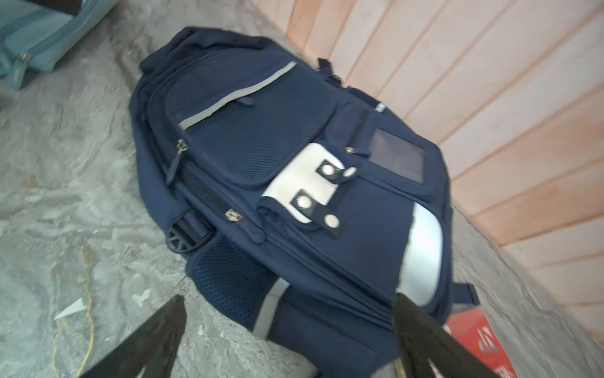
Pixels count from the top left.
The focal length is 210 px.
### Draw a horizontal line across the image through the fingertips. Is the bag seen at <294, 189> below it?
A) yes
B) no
B

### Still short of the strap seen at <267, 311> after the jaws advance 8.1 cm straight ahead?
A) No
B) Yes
A

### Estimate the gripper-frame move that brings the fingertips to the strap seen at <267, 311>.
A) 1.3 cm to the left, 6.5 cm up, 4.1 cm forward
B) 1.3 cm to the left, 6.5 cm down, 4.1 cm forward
B

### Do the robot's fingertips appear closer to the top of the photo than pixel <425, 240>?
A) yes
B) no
B

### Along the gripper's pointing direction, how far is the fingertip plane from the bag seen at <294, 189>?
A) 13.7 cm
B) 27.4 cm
A

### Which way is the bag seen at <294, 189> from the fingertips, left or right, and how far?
1.0 cm to the right.

